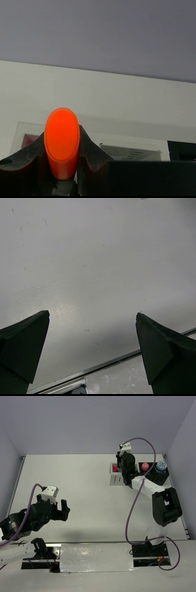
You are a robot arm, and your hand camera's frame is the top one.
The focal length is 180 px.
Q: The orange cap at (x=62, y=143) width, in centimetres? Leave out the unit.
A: 1.8
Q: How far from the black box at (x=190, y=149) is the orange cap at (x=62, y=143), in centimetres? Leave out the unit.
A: 20.3
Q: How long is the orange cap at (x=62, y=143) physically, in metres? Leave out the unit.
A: 0.044
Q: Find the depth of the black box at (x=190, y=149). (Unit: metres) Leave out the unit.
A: 0.223
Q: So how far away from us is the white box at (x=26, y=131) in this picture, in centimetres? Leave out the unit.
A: 21.5
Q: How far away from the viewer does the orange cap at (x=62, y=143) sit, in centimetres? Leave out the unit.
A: 9.3
